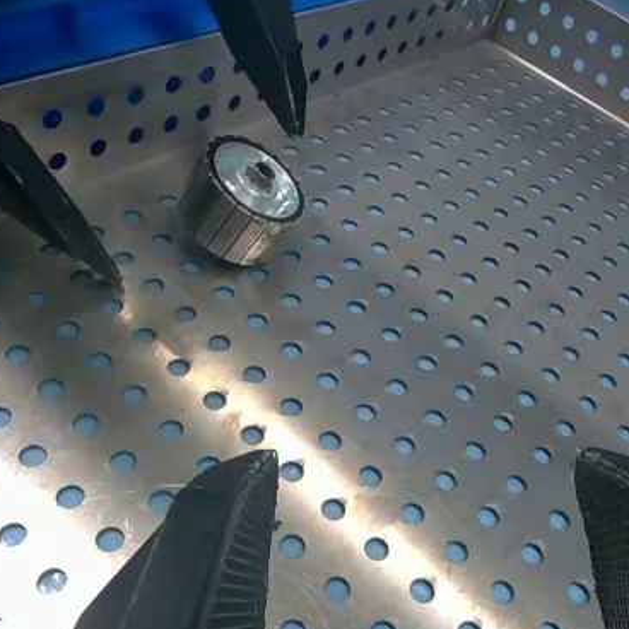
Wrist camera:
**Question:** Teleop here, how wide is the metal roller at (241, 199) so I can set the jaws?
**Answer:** about 4 centimetres

